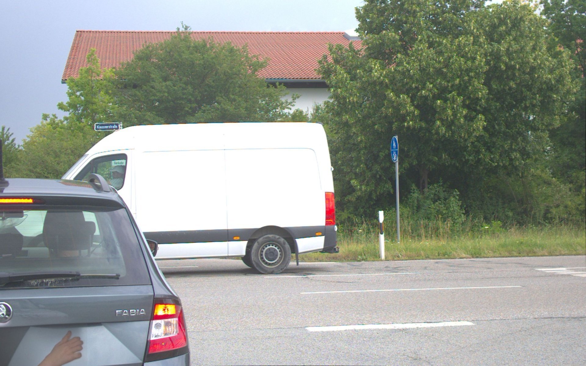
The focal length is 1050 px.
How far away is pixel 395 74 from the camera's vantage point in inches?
1149

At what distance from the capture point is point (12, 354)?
402cm

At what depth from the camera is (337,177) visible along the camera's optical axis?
59.3 ft

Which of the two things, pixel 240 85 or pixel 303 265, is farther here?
pixel 240 85

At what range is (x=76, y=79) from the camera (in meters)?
44.4

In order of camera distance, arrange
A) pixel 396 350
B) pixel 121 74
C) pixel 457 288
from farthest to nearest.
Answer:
pixel 121 74 > pixel 457 288 > pixel 396 350

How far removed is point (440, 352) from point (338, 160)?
948cm

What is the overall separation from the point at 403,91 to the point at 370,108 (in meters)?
3.01

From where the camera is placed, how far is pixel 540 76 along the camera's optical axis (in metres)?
29.8

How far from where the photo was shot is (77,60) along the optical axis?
48.8 metres

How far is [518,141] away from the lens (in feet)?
100.0

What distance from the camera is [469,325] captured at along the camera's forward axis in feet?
33.8

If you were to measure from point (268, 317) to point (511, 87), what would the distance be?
64.9 feet

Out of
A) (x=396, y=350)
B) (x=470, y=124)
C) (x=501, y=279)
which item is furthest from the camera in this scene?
(x=470, y=124)

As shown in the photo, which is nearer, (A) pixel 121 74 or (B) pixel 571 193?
(B) pixel 571 193

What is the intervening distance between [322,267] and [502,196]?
17008 millimetres

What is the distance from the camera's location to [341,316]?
1137 cm

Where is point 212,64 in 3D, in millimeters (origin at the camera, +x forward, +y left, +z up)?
(35937, 2681, 3911)

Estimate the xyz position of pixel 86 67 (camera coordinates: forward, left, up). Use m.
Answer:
(47.24, 9.24, 5.04)

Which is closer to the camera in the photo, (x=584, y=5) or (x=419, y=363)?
(x=419, y=363)

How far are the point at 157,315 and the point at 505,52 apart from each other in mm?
26063

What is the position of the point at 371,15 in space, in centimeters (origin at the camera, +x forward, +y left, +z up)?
(3267, -251, 509)

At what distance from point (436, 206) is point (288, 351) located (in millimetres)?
21128
